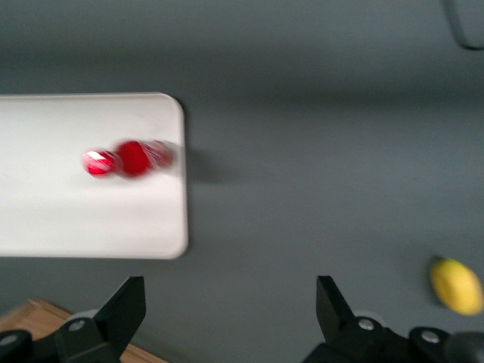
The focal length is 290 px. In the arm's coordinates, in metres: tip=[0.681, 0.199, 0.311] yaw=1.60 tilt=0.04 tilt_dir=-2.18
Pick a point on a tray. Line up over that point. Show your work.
Tray: at (76, 218)
Going straight down, the gripper lands at: (247, 193)
Offset right in the picture ≈ -0.290 m
Offset up in the picture ≈ -0.038 m
Picture right, in the arm's axes = (cos(yaw), sin(yaw)) = (cos(1.60), sin(1.60)) = (-0.029, 1.000)
Picture up, in the arm's axes = (-sin(yaw), cos(yaw)) = (-1.000, -0.029)
Move = offset right * picture right + offset up * picture up = -0.290 * (-0.029, 1.000) + (-0.038) * (-1.000, -0.029) = (0.046, -0.289) m
Target = tip + move = (0.681, 0.199) + (0.046, -0.289) = (0.727, -0.090) m
Length of the move = sqrt(0.046^2 + (-0.289)^2) = 0.293 m
Lined up before moving (within 0.02 m)? 0.293 >= 0.02, so no
